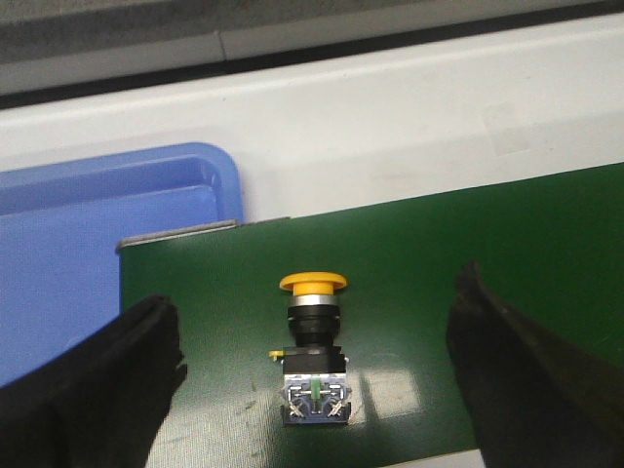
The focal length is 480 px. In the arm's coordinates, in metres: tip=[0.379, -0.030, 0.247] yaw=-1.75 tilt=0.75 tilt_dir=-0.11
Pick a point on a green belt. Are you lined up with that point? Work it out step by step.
Green belt: pixel (487, 253)
Spot straight below the gripper: (318, 385)
Offset right in the picture: about 0.099 m
Offset up in the picture: about 0.077 m
Picture right, in the arm's axes = (cos(yaw), sin(yaw)) = (cos(-1.75), sin(-1.75)) = (-0.178, -0.984)
Picture up, in the arm's axes = (-sin(yaw), cos(yaw)) = (0.984, -0.178)
Move = offset right * picture right + offset up * picture up = 0.099 * (-0.178, -0.984) + 0.077 * (0.984, -0.178) = (0.058, -0.111) m
New position = tip + move = (0.379, -0.030) + (0.058, -0.111) = (0.437, -0.141) m
Length of the move = sqrt(0.058^2 + (-0.111)^2) = 0.125 m
Lined up (within 0.02 m)? 0.125 >= 0.02, so no
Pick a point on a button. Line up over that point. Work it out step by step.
Button: pixel (312, 345)
Spot straight below the gripper: (318, 385)
Offset right in the picture: about -0.004 m
Offset up in the picture: about 0.020 m
Picture right, in the arm's axes = (cos(yaw), sin(yaw)) = (cos(-1.75), sin(-1.75)) = (-0.178, -0.984)
Picture up, in the arm's axes = (-sin(yaw), cos(yaw)) = (0.984, -0.178)
Move = offset right * picture right + offset up * picture up = -0.004 * (-0.178, -0.984) + 0.020 * (0.984, -0.178) = (0.020, 0.000) m
New position = tip + move = (0.379, -0.030) + (0.020, 0.000) = (0.399, -0.030) m
Length of the move = sqrt(0.020^2 + 0.000^2) = 0.02000 m
Lined up before the move (within 0.02 m)? 0.02000 >= 0.02, so no
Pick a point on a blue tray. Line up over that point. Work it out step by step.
Blue tray: pixel (108, 264)
Spot straight below the gripper: (318, 385)
Offset right in the picture: about -0.159 m
Offset up in the picture: about 0.085 m
Picture right, in the arm's axes = (cos(yaw), sin(yaw)) = (cos(-1.75), sin(-1.75)) = (-0.178, -0.984)
Picture up, in the arm's axes = (-sin(yaw), cos(yaw)) = (0.984, -0.178)
Move = offset right * picture right + offset up * picture up = -0.159 * (-0.178, -0.984) + 0.085 * (0.984, -0.178) = (0.112, 0.141) m
New position = tip + move = (0.379, -0.030) + (0.112, 0.141) = (0.491, 0.111) m
Length of the move = sqrt(0.112^2 + 0.141^2) = 0.180 m
Lined up before the move (within 0.02 m)? 0.180 >= 0.02, so no
